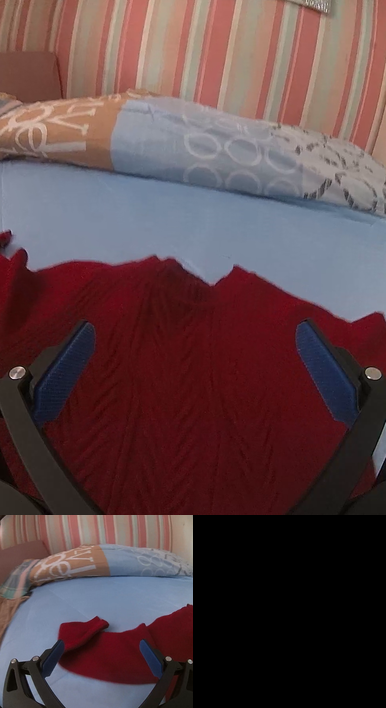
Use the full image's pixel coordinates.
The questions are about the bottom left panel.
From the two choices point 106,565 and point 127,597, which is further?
point 106,565

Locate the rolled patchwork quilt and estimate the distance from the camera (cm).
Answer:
[71, 564], 47.6 cm

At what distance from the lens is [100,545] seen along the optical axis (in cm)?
53.6

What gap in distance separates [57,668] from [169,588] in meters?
0.594

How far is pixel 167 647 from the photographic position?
0.160m

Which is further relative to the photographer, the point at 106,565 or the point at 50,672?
the point at 106,565

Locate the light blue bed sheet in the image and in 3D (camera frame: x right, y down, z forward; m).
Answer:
[101,598], at (0.020, -0.052, 0.362)

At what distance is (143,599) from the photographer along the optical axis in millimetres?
324

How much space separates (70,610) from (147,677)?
0.316 m

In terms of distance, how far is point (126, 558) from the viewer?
457mm

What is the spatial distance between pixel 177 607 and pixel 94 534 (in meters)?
1.423

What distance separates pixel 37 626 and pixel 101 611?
245mm

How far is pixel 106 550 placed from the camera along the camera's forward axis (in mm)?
483

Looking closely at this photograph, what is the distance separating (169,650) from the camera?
6.00 inches

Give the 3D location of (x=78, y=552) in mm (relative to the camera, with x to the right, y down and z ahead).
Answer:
(-125, -384, 496)

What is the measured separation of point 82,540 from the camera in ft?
3.570

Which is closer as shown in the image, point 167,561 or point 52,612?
point 52,612

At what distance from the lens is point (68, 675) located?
0.162 metres

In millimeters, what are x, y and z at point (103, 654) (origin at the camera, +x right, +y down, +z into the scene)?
(16, 97, 188)
